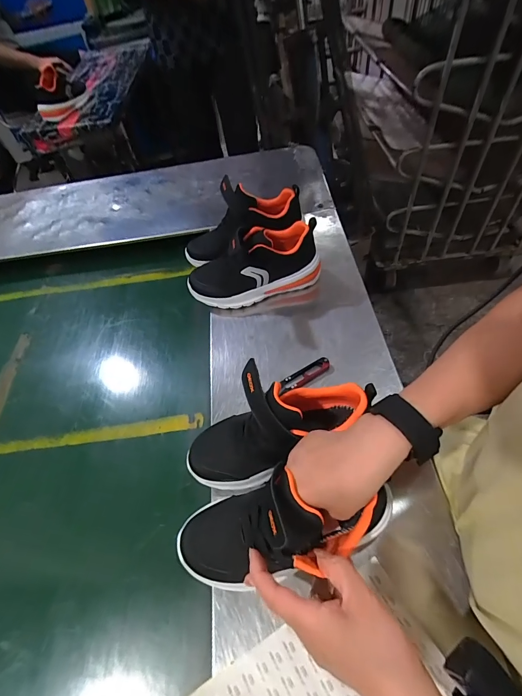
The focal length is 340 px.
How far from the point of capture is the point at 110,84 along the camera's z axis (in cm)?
121.0

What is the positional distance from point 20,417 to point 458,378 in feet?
1.998

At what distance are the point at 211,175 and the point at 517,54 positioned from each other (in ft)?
2.355

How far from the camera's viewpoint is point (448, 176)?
1002 mm

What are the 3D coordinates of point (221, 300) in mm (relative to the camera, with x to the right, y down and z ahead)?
(-66, -78, 570)

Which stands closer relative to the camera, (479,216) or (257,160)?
(257,160)

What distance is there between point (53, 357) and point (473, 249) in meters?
1.349

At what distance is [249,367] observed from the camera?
363 mm

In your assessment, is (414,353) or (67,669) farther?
(414,353)

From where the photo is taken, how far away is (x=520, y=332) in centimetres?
27.2

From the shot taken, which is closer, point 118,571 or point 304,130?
point 118,571

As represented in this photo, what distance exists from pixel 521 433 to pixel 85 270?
31.26 inches

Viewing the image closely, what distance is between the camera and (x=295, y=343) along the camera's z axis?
537 millimetres

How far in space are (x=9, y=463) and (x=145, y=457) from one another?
0.205 metres

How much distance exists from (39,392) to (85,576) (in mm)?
303

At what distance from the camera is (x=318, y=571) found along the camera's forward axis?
0.924 ft

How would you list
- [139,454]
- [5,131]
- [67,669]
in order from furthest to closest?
[5,131] → [139,454] → [67,669]

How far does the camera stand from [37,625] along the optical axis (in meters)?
0.381

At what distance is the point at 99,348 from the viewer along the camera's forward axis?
61.8cm

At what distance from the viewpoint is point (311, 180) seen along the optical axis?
0.777 metres

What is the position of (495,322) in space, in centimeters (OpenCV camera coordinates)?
(19.3, -2.1, 28.2)

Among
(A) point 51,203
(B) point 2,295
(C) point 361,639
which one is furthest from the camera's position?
(A) point 51,203

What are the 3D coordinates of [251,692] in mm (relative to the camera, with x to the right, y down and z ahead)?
(-8, 311, 308)
